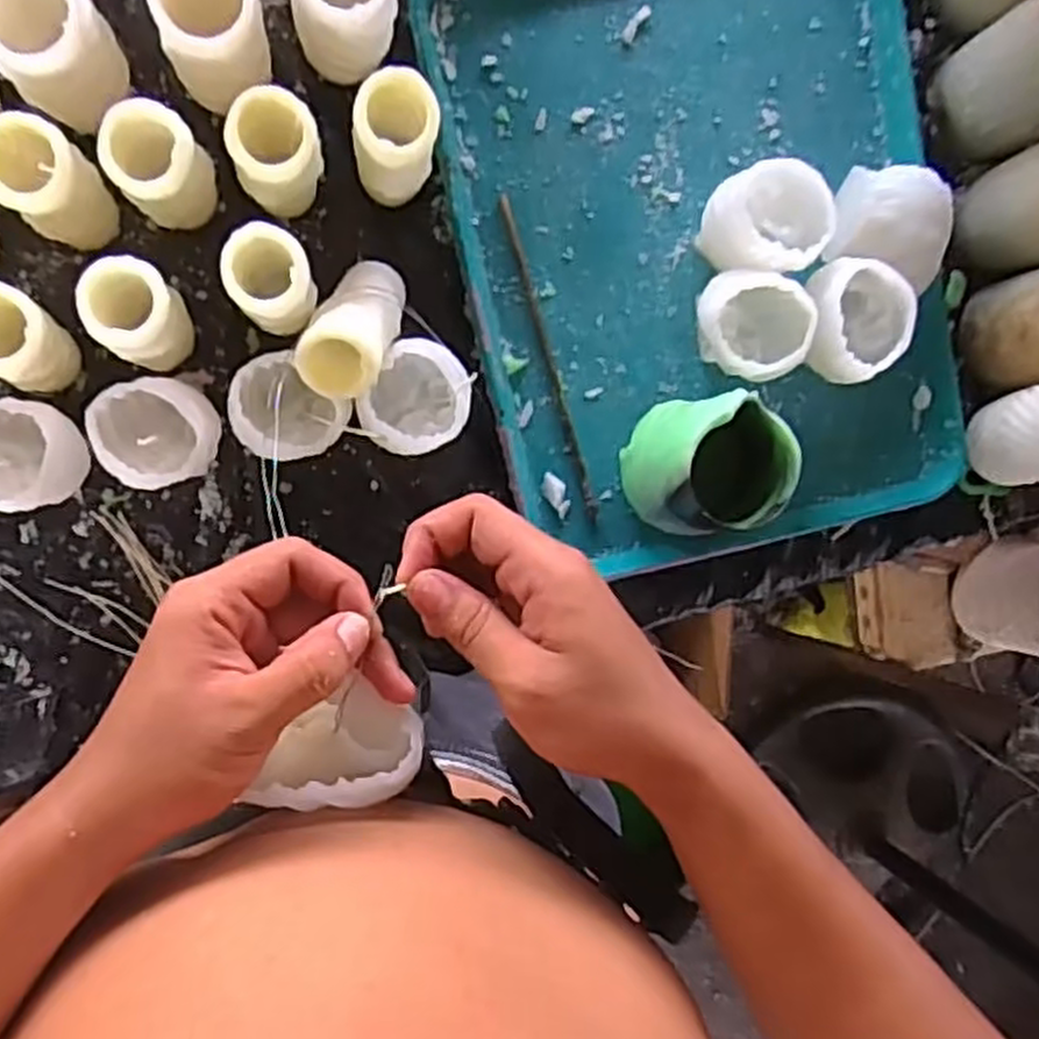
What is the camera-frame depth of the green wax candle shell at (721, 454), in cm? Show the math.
Edge pixels: (618, 462), (802, 462)
Actual size across the line of sight ≈ 12.5 cm
Size in the image = 802 - 618 = 184 px
Focal length ≈ 870 px
Distance = focal length × actual size / size in the image = 870 × 12.5 / 184 = 59.1 cm
